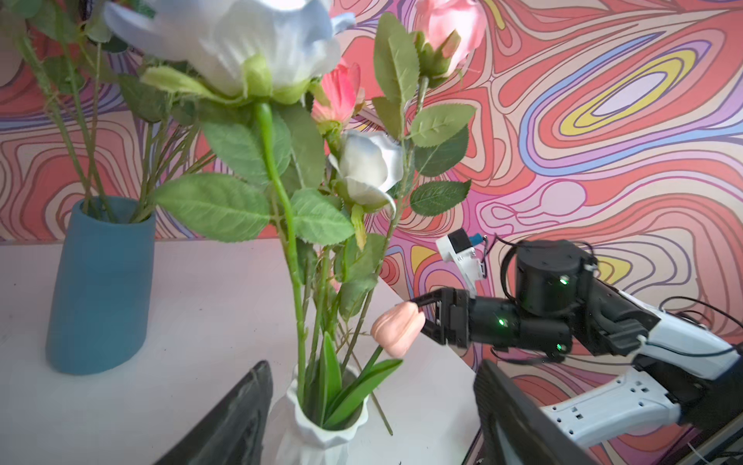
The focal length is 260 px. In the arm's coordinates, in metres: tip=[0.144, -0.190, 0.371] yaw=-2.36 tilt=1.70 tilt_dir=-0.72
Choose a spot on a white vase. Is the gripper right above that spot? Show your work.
White vase: pixel (298, 443)
Where the gripper would land: below the image
Gap right in the image ~ 0.006 m
Gap up in the image ~ 0.063 m
Image right, in the arm's axes = (cos(yaw), sin(yaw)) = (cos(-2.36), sin(-2.36)) = (-0.710, -0.704)
Image up, in the arm's axes = (-sin(yaw), cos(yaw)) = (0.704, -0.710)
Move = gap right * image right + gap up * image up = 0.006 * (-0.710, -0.704) + 0.063 * (0.704, -0.710) = (0.040, -0.049) m
New position = tip + move = (0.144, -0.190) + (0.040, -0.049) = (0.184, -0.239) m
Length of the move = sqrt(0.040**2 + (-0.049)**2) = 0.063 m
Lined up (within 0.02 m)? 0.063 >= 0.02, so no
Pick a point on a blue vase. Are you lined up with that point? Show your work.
Blue vase: pixel (96, 333)
Where the gripper would land: below the image
Gap right in the image ~ -0.248 m
Gap up in the image ~ 0.194 m
Image right, in the arm's axes = (cos(yaw), sin(yaw)) = (cos(-2.36), sin(-2.36)) = (-0.710, -0.704)
Image up, in the arm's axes = (-sin(yaw), cos(yaw)) = (0.704, -0.710)
Move = gap right * image right + gap up * image up = -0.248 * (-0.710, -0.704) + 0.194 * (0.704, -0.710) = (0.313, 0.037) m
New position = tip + move = (0.144, -0.190) + (0.313, 0.037) = (0.457, -0.153) m
Length of the move = sqrt(0.313**2 + 0.037**2) = 0.315 m
Lined up (within 0.02 m)? 0.315 >= 0.02, so no
